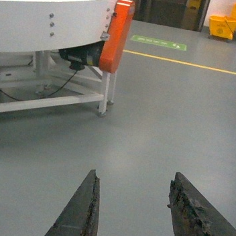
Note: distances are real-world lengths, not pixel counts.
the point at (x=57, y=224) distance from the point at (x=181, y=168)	1.67 m
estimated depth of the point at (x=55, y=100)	1.82 m
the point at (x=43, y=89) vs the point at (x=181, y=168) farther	the point at (x=43, y=89)
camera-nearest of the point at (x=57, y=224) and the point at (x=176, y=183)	the point at (x=57, y=224)
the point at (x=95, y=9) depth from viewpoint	1.45 m
